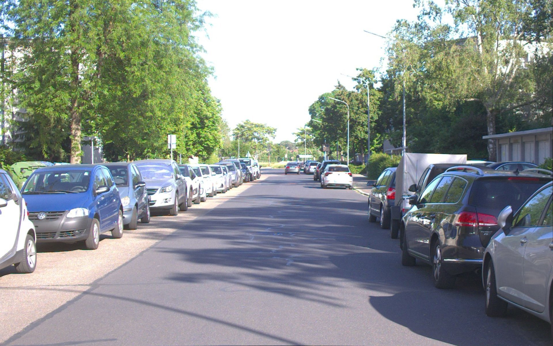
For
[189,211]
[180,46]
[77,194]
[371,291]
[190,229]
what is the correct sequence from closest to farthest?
[371,291] → [77,194] → [190,229] → [189,211] → [180,46]

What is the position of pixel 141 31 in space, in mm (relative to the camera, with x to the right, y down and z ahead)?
(-7066, -7246, 52239)

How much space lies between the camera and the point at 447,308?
1061cm

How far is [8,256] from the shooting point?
13102 mm

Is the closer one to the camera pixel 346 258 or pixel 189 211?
pixel 346 258

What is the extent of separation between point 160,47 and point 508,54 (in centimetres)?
1888

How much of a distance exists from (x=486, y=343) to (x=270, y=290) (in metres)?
3.59

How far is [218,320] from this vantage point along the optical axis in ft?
31.0

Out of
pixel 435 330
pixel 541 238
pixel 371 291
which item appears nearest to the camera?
pixel 541 238

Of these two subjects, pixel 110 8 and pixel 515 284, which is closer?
pixel 515 284

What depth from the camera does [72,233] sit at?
17463mm

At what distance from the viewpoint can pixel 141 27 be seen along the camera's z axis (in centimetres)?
5247

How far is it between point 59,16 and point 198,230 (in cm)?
3688

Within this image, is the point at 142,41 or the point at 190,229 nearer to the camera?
the point at 190,229

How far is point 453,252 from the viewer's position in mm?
11902

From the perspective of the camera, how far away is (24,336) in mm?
8772

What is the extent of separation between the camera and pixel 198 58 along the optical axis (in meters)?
57.6

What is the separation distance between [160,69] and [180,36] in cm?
331

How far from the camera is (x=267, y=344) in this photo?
8331 mm

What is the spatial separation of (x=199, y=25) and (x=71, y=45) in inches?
286

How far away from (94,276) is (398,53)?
4337 cm

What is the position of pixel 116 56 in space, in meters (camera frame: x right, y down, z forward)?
(-9.24, -6.59, 57.77)

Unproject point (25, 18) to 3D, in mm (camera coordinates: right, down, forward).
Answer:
(-14214, -8556, 56390)
